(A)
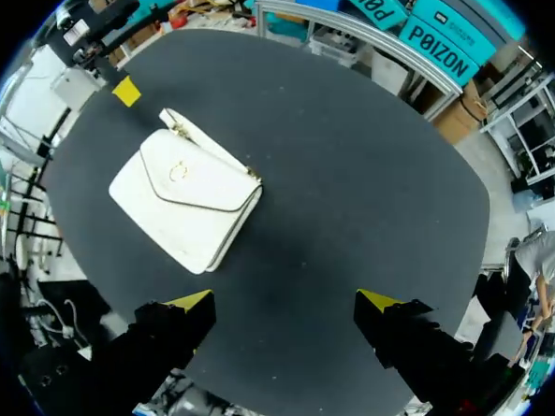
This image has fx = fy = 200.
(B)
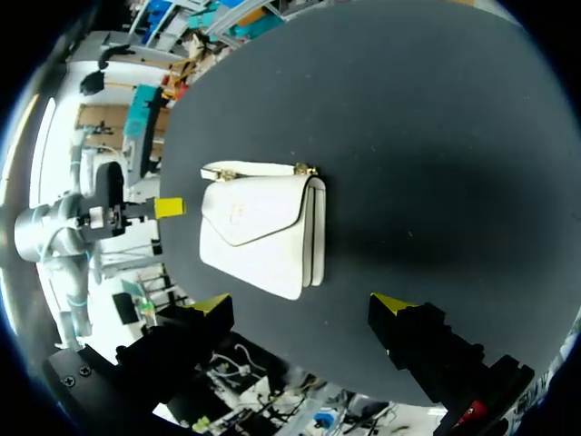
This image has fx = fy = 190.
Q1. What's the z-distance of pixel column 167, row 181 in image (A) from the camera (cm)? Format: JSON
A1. {"value_cm": 22.3}

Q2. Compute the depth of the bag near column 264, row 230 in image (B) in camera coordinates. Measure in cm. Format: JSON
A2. {"value_cm": 21.1}

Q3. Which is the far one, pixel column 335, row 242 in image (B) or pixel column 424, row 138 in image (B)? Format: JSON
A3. {"value": "pixel column 335, row 242 in image (B)"}

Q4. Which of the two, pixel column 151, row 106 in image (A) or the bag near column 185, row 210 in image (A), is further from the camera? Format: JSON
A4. {"value": "pixel column 151, row 106 in image (A)"}

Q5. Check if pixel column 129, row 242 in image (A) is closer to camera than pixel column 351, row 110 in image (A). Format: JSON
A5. {"value": true}

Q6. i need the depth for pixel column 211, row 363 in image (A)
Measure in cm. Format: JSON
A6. {"value_cm": 22.1}

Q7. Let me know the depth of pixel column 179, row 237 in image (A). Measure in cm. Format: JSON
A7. {"value_cm": 21.2}

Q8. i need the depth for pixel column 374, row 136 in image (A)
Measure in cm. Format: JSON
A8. {"value_cm": 31.7}

